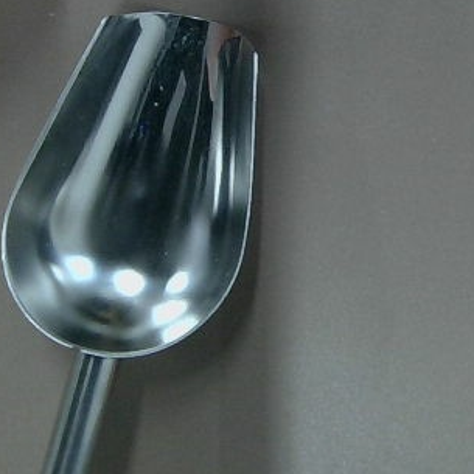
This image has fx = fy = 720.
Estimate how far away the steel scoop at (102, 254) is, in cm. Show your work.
True size: about 9.1 cm
Endpoints: (8, 207), (217, 312)
Size in the image = sqrt((217 - 8)^2 + (312 - 207)^2) = 234 px
Depth = focal length * true size / size in the image = 720 * 9.1 / 234 = 28.0 cm
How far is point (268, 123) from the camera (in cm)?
30.7
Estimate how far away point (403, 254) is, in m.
0.302
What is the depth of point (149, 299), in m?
0.276
